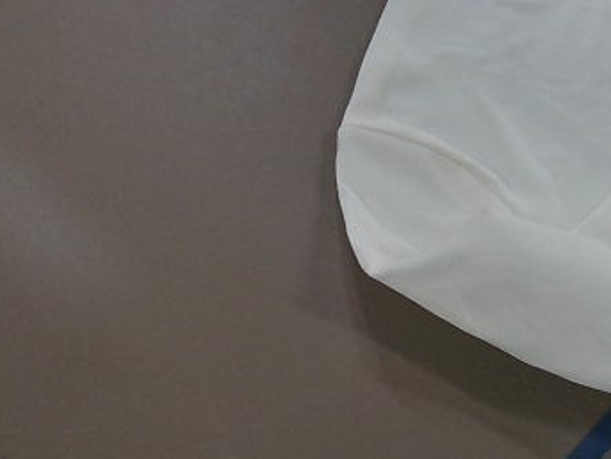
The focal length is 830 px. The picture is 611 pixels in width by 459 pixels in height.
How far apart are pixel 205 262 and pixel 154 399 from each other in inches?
2.47

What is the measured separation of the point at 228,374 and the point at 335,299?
0.06m

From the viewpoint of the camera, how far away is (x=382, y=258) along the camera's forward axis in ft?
1.17

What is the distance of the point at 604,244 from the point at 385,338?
0.344ft

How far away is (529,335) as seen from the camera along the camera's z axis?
13.30 inches

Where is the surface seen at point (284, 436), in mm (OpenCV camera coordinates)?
(-9, 83, 327)

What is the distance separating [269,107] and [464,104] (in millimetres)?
91

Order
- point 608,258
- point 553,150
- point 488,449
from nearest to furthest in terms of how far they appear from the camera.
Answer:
1. point 488,449
2. point 608,258
3. point 553,150

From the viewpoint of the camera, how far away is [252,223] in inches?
14.50

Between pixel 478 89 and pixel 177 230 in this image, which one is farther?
pixel 478 89

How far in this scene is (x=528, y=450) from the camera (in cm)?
32.0

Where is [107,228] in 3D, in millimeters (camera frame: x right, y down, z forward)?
(-87, 0, 370)

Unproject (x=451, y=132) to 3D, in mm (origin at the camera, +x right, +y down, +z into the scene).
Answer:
(68, -45, 383)

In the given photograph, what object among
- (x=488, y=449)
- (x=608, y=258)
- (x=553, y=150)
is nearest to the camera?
(x=488, y=449)

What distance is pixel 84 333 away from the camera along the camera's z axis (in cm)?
34.9

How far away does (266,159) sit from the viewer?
0.38 metres

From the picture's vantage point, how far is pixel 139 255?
1.193 ft

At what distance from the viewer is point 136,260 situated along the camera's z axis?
363 millimetres

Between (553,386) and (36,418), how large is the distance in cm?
20.9

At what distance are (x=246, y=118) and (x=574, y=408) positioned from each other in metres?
0.20

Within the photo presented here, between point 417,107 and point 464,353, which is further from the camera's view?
point 417,107

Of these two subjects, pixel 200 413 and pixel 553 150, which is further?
pixel 553 150

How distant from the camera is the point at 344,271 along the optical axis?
14.06 inches
